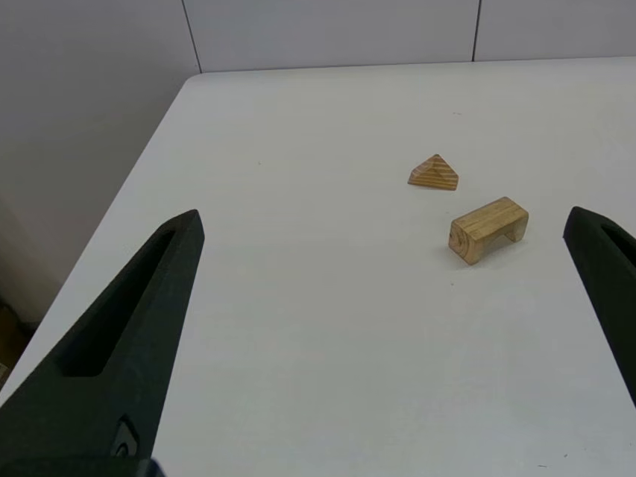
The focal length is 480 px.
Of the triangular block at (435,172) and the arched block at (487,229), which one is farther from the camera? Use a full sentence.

Seen from the camera, of the arched block at (487,229) and the triangular block at (435,172) the further one is the triangular block.

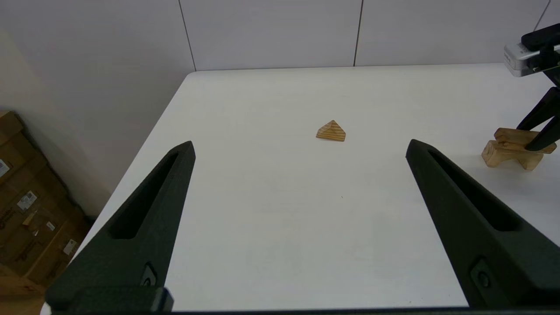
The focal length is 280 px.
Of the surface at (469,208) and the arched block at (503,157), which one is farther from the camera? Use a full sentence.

Seen from the camera, of the arched block at (503,157) and the surface at (469,208) the further one is the arched block at (503,157).

